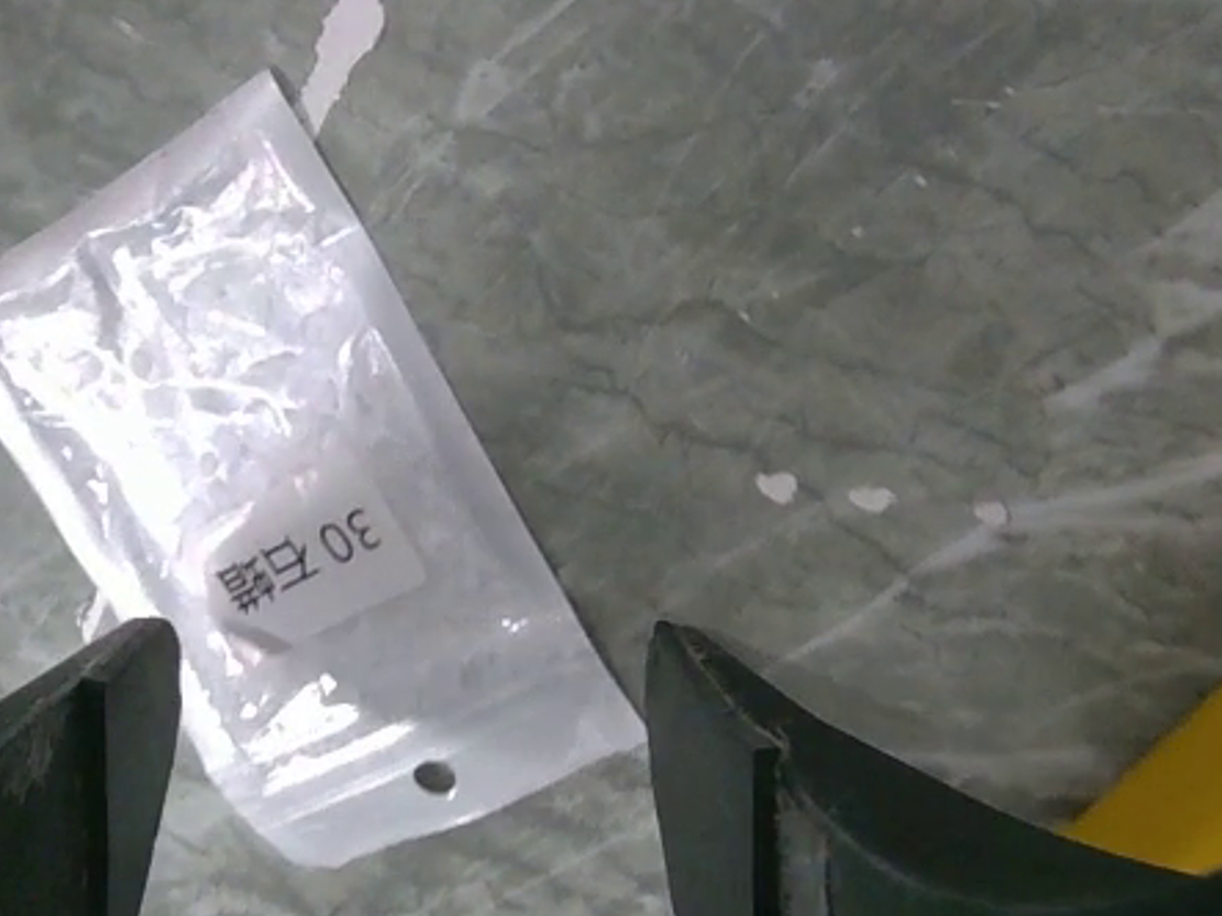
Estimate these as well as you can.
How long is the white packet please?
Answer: Best guess, 9.7cm.
